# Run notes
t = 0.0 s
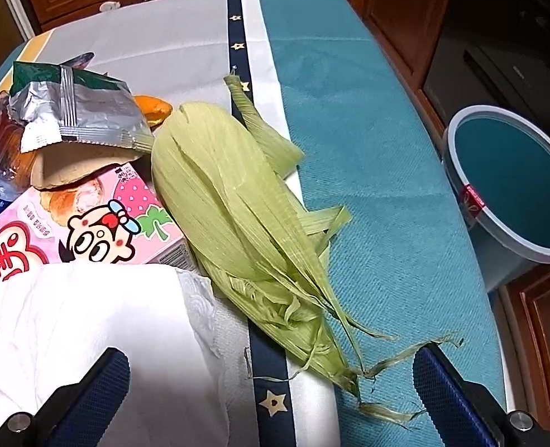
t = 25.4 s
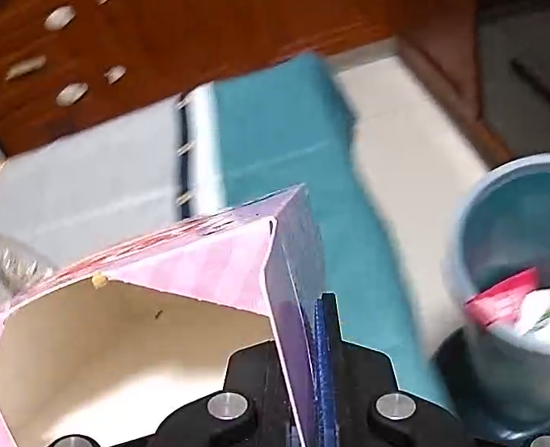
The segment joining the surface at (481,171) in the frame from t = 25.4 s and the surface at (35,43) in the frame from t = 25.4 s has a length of 120.5 centimetres.
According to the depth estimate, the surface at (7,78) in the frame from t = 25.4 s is 124.9 centimetres from the camera.
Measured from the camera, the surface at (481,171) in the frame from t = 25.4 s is 105.1 centimetres away.
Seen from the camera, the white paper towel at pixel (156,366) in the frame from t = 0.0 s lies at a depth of 13.2 centimetres.
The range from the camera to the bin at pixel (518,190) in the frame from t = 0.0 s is 44.6 centimetres.
